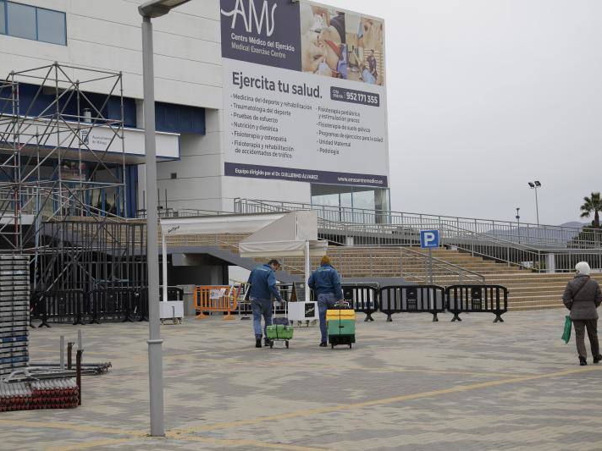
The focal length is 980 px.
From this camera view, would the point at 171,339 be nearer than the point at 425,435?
No

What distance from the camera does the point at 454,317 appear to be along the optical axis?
2735 centimetres

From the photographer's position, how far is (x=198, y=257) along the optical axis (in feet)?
123

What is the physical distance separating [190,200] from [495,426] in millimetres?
41225

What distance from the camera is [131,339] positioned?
22.3 meters

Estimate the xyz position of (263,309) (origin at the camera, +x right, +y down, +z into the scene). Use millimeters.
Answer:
(-748, 1684, 19653)

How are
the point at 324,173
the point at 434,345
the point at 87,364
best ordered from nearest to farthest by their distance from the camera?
the point at 87,364
the point at 434,345
the point at 324,173

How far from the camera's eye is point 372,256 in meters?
36.7

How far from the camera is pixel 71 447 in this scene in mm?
9232

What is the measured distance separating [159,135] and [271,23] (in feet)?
33.1

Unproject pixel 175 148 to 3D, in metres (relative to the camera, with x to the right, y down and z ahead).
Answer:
(-6.02, -3.70, 47.00)

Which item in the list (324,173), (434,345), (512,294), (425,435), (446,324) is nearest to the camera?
(425,435)

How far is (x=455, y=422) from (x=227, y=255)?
2568 centimetres

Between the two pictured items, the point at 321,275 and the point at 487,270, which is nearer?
the point at 321,275

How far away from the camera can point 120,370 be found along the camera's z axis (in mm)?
16002

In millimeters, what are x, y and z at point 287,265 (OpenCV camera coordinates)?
(-492, 1444, 35498)

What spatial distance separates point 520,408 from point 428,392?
5.71 ft

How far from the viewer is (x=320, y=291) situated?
19580 millimetres

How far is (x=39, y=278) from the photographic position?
33.0 metres

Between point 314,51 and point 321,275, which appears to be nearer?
point 321,275

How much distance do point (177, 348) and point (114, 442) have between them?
10332 mm

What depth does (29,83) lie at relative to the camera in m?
41.9

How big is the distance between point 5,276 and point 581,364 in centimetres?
886
